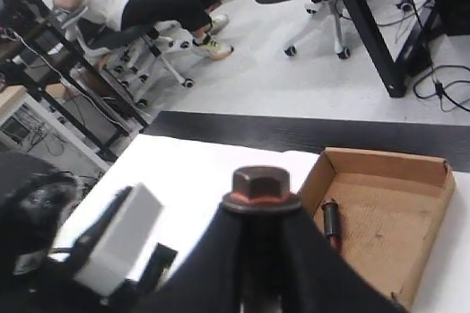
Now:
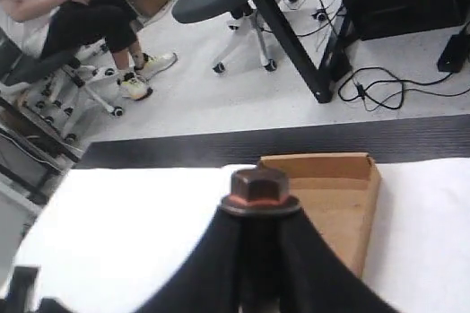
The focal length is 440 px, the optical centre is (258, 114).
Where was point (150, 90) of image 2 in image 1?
[221, 66]
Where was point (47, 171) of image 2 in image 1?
[118, 131]
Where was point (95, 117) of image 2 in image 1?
[167, 86]
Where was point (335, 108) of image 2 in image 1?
[407, 105]
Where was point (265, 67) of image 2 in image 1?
[338, 55]
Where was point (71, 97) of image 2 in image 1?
[147, 65]
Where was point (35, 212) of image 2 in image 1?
[102, 167]
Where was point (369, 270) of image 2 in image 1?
[429, 281]
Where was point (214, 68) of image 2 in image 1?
[286, 51]
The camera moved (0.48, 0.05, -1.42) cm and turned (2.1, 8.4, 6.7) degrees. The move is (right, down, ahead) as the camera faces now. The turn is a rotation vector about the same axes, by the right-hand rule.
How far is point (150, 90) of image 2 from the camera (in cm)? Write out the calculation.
Match in image 1: (221, 66)
Lens distortion: small
Corrected for the turn = (221, 66) rotated by (-2.1, -8.4, -6.7) degrees = (151, 90)
Parallax in x = 151 - 150 = 1 px, too small to triangulate
Depth by eye ~ 262.5 cm
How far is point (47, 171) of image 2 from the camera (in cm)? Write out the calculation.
Match in image 1: (118, 131)
Lens distortion: small
Corrected for the turn = (118, 131) rotated by (-2.1, -8.4, -6.7) degrees = (47, 170)
Parallax in y = 170 - 171 = -1 px, too small to triangulate
Depth by eye ~ 253.4 cm
